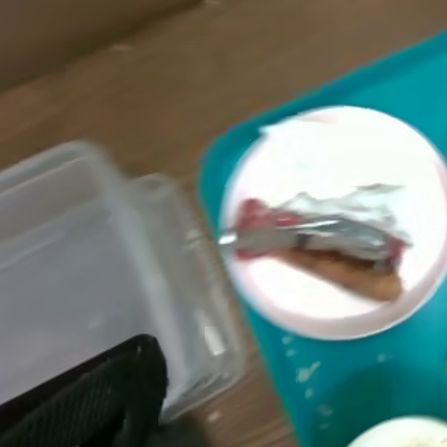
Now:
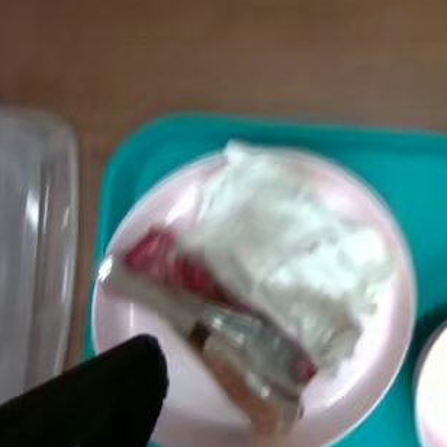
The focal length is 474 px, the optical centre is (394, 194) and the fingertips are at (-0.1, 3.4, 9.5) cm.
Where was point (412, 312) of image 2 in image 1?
out of view
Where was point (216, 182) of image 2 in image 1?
[268, 152]
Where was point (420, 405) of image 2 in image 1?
out of view
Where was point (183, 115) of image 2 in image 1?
[226, 126]
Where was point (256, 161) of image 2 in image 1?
[287, 128]
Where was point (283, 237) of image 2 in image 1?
[332, 167]
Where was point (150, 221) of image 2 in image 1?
[238, 198]
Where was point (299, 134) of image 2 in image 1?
[307, 100]
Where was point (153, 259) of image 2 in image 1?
[251, 219]
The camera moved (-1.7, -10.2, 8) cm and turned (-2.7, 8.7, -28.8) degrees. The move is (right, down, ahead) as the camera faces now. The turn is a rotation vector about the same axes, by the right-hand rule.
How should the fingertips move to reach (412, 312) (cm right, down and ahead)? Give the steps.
In image 1: out of view, so can't triangulate
Depth ≈ 30.1 cm
Right of the camera = (x - centre x) * depth / focal length = (412 - 394) * 30.1 / 474 = 1.1 cm
Down from the camera = (y - centre y) * depth / focal length = (312 - 194) * 30.1 / 474 = 7.5 cm
Offset = (right, down, depth) - fingertips = (1.1, 7.5, 30.1) - (-0.1, 3.4, 9.5) = (1.2, 4.1, 20.6) cm
Would the fingertips close on that exact spot? no
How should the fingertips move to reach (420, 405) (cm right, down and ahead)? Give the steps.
In image 1: out of view, so can't triangulate
Depth ≈ 27.7 cm
Right of the camera = (x - centre x) * depth / focal length = (420 - 394) * 27.7 / 474 = 1.5 cm
Down from the camera = (y - centre y) * depth / focal length = (405 - 194) * 27.7 / 474 = 12.3 cm
Offset = (right, down, depth) - fingertips = (1.5, 12.3, 27.7) - (-0.1, 3.4, 9.5) = (1.6, 8.9, 18.2) cm
Would the fingertips close on that exact spot? no
